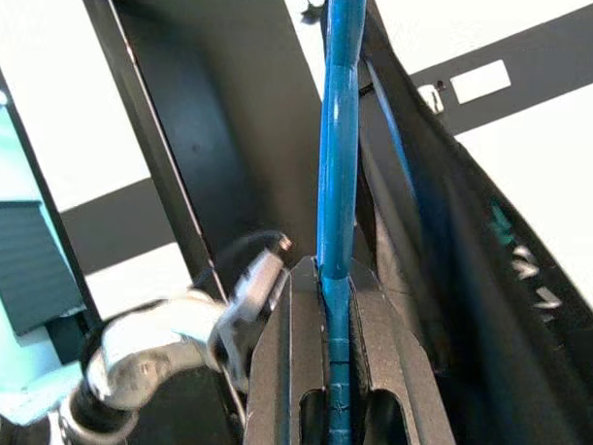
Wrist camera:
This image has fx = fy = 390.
Estimate, in the real 3D scene, the distance from pixel x=339, y=322 to pixel x=384, y=336.
=> about 1.1 cm
Pixel x=408, y=426 to pixel x=491, y=71, how far?
=> about 128.2 cm
Estimate how far from the lens pixel x=314, y=352 is.
=> about 7.3 cm
Need depth of pixel x=491, y=71 from the camera.
=> about 112.4 cm
